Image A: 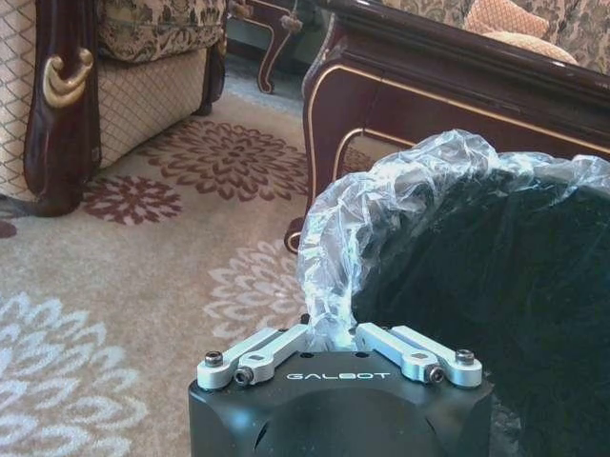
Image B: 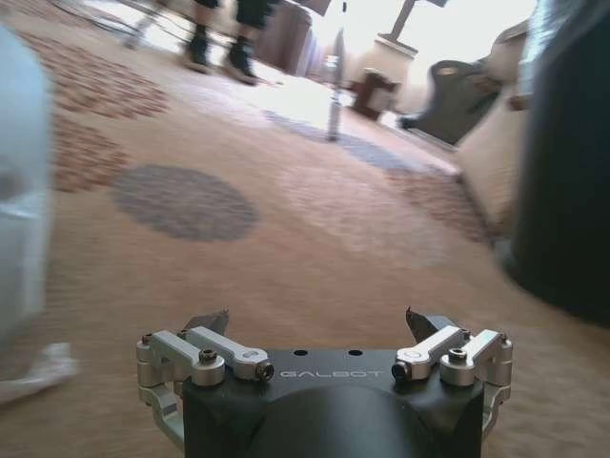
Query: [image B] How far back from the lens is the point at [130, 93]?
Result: 1003 millimeters
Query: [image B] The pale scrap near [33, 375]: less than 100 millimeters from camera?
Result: no
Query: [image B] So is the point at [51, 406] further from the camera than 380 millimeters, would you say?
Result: no
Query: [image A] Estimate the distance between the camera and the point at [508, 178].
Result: 226 millimeters
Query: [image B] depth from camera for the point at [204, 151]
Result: 858 millimeters
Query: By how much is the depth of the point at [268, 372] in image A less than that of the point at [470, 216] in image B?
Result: 1129 millimeters
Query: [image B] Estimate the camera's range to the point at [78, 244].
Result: 454 millimeters
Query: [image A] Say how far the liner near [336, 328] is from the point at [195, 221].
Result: 734 millimeters
